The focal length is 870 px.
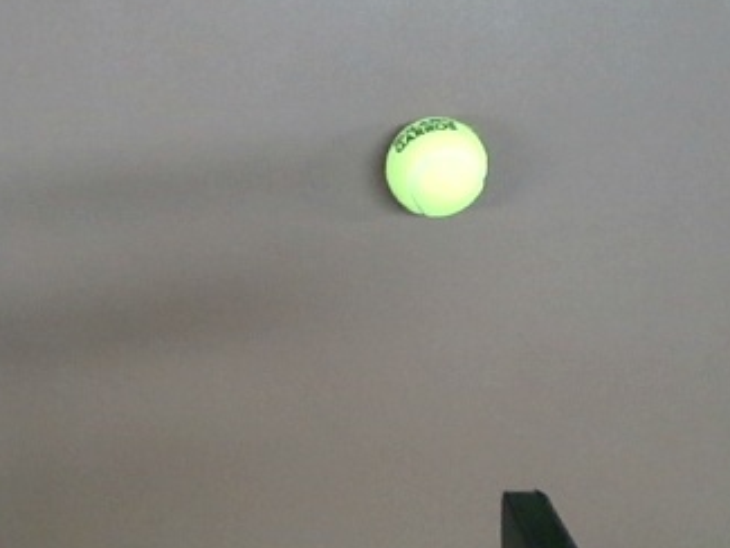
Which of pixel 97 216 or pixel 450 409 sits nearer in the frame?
pixel 97 216

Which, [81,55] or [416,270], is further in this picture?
[416,270]

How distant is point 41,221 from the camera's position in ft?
2.048

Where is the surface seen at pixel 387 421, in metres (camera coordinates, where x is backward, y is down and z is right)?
(-0.681, 0.111, 0.016)

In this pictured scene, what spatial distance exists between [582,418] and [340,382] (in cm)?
18.7

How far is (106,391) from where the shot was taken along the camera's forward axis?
26.15 inches

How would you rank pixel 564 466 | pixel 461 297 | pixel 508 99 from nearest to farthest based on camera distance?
1. pixel 508 99
2. pixel 461 297
3. pixel 564 466

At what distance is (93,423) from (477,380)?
29.6 cm

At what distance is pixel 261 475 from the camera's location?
0.689 m

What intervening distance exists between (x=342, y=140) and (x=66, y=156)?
0.657ft

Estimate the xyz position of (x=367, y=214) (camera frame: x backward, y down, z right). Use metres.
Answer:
(-0.635, -0.044, 0.001)

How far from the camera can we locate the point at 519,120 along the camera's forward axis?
0.621 m

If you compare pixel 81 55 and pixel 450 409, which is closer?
pixel 81 55

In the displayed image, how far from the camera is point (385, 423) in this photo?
682mm

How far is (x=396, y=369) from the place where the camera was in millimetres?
670

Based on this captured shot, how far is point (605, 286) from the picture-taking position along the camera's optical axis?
2.162 feet

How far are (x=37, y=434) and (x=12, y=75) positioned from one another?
27.7 cm

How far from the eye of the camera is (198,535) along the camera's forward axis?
0.702 m

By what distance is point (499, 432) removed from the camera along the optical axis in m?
0.688

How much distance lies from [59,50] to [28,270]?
0.166m

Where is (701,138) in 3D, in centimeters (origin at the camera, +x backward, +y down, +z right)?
(-63.1, -9.8, 24.0)

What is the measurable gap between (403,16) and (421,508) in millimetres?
378

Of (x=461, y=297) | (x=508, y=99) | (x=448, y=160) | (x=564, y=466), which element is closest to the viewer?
(x=448, y=160)
